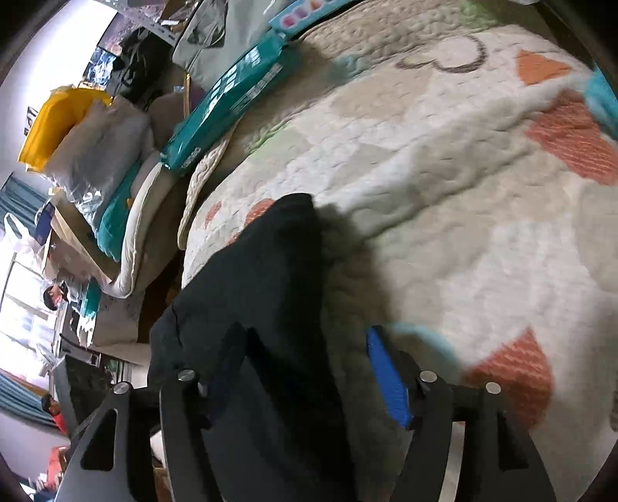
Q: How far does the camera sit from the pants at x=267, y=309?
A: Approximately 4.6 inches.
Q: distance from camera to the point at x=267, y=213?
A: Approximately 5.7 inches.
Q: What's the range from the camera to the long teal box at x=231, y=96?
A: Approximately 10.8 inches.
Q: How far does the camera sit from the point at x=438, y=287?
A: Approximately 4.8 inches.
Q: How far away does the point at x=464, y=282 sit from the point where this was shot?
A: Approximately 4.4 inches.
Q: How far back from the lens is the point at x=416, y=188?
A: Approximately 5.1 inches.
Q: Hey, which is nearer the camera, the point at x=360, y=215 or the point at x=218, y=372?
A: The point at x=218, y=372.
